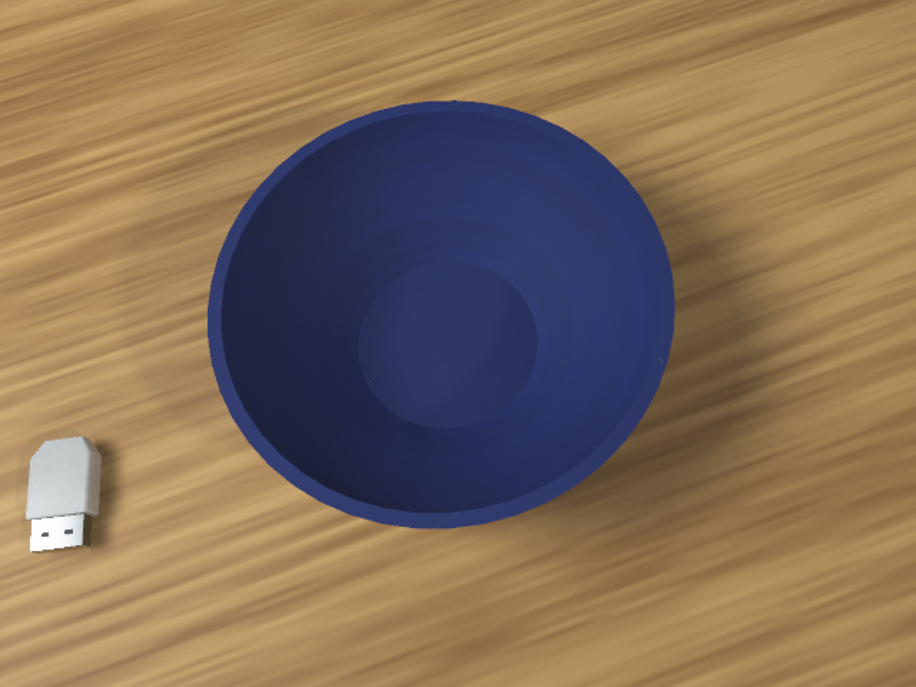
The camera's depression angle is 68°.
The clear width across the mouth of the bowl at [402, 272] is 133mm.
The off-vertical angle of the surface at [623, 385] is 33°.
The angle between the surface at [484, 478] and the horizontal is 50°.
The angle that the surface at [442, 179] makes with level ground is 48°.
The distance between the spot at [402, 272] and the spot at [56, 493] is 138mm.
